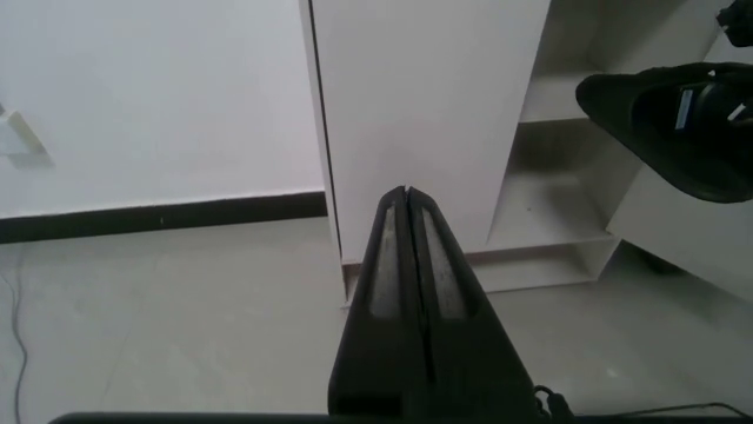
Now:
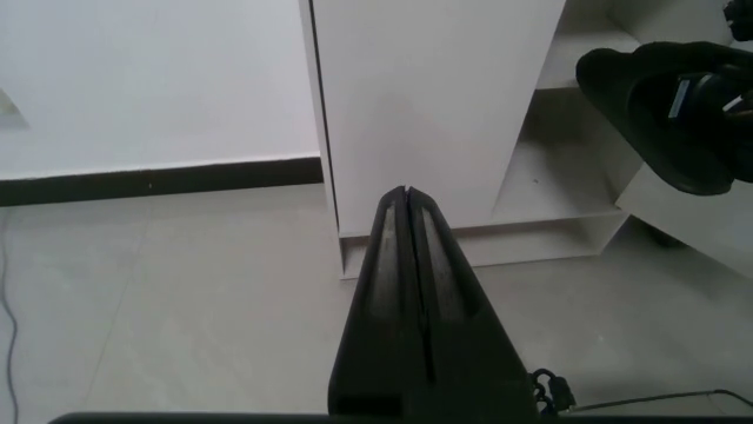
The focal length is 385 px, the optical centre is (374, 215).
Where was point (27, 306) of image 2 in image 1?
[39, 337]
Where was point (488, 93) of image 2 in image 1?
[477, 126]
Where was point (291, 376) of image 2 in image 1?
[294, 403]
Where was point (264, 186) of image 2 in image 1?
[270, 220]
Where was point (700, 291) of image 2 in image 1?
[698, 316]
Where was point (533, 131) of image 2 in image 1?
[523, 164]
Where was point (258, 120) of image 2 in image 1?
[266, 157]
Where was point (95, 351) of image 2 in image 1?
[103, 380]
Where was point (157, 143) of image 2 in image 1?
[171, 179]
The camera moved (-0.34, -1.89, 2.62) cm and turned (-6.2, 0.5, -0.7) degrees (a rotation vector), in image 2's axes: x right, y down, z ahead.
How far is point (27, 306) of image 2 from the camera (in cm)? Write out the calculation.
Same point in image 1: (39, 337)
Lens distortion: small
Without the rotation = (39, 337) rotated by (6.2, -0.5, 0.7) degrees = (41, 289)
Parallax in y = 289 - 306 = -17 px
Pixels from centre = 289 - 215 = 74 px
Depth = (focal length * move down - pixels from centre * move ahead) / parallax = (385 * (-1.89) - 74 * 2.62) / (-17) = (-727.65 - 193.88) / (-17) = -921.53 / (-17) = 54.2 cm
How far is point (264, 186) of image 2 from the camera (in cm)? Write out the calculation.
Same point in image 1: (270, 220)
Lens distortion: small
Without the rotation = (270, 220) rotated by (6.2, -0.5, 0.7) degrees = (266, 177)
Parallax in y = 177 - 186 = -9 px, too small to triangulate
Estimated depth ≈ 67.5 cm
